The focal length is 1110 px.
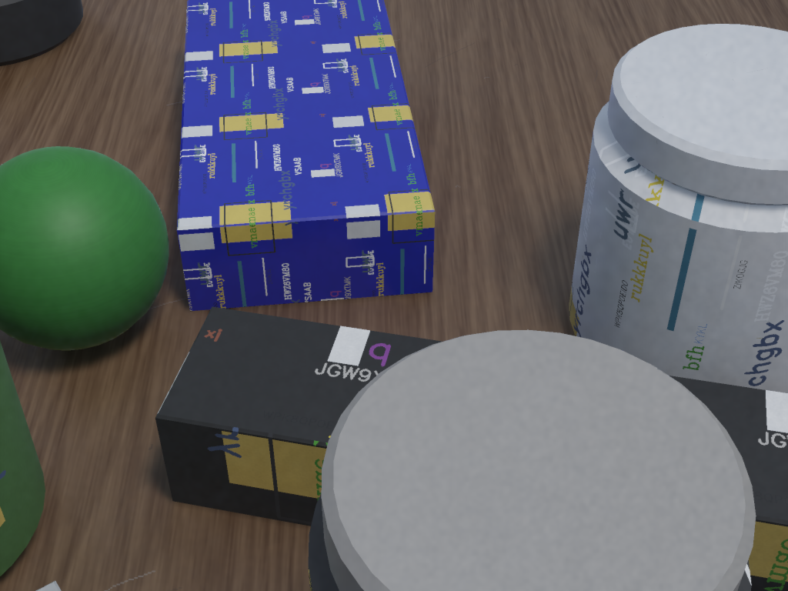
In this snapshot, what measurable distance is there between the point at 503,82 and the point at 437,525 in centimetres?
36.6

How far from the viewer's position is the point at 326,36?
0.46 meters

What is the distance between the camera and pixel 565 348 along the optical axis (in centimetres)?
20.1

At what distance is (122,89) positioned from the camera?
50.5 centimetres

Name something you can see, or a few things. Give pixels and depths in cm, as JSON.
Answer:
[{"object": "box", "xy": [298, 157], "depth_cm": 39.8}]

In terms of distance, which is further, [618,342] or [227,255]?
[227,255]

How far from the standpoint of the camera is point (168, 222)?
43.1 cm

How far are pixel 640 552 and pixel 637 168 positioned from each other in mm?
170

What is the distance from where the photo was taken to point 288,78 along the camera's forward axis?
43.8 cm

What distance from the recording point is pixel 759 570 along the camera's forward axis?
0.29m

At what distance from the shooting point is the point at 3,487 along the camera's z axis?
0.958 feet

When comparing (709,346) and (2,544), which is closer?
(2,544)

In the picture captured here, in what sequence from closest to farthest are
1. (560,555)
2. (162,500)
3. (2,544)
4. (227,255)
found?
(560,555) → (2,544) → (162,500) → (227,255)

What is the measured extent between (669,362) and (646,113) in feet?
0.26

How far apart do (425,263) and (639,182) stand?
97 mm

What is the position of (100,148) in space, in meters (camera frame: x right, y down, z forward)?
(-0.124, -0.062, 0.469)

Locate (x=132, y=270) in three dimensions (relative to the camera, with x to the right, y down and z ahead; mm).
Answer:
(-82, -8, 347)

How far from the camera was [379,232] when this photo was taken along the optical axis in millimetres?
378
